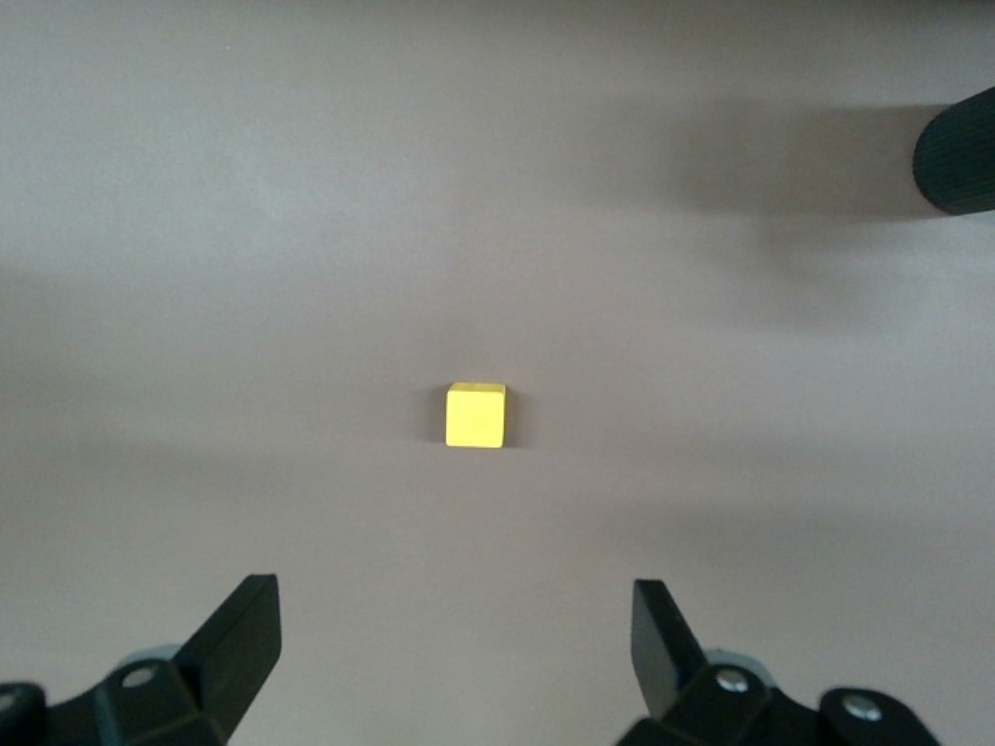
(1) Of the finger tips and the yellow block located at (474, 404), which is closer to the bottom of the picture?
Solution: the finger tips
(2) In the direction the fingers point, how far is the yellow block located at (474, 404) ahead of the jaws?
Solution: 14.0 in
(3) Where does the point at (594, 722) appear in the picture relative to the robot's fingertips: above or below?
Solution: below
